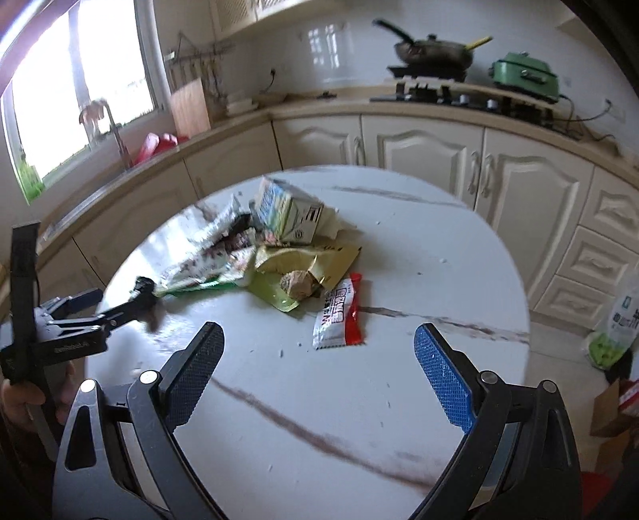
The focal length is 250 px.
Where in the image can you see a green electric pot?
(523, 74)

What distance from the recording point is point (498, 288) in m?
0.191

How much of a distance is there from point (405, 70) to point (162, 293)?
36.87 inches

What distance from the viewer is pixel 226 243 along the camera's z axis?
0.293 metres

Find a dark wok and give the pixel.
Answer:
(435, 49)

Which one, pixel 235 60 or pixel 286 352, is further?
pixel 235 60

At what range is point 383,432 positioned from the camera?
0.417 feet

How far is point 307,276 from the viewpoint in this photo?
22.0cm

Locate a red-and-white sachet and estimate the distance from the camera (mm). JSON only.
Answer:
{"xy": [340, 315], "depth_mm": 200}

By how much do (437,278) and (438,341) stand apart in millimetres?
149

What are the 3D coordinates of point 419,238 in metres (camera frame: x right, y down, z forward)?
(0.116, -0.023, 0.267)

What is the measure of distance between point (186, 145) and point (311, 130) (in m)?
0.465

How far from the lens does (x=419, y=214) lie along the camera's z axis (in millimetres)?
301

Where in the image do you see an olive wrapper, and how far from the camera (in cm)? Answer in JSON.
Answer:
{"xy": [319, 260], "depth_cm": 22.8}

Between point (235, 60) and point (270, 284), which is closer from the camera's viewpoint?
point (270, 284)

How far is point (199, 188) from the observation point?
2.505 ft

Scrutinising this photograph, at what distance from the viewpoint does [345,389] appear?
0.157m

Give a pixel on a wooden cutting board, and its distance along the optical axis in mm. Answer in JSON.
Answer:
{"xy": [190, 106], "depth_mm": 795}

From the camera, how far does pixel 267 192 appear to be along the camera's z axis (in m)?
0.282

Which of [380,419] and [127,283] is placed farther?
[127,283]

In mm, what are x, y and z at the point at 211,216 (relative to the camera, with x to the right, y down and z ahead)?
(-184, -72, 397)

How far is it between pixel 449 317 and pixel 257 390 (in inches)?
6.54
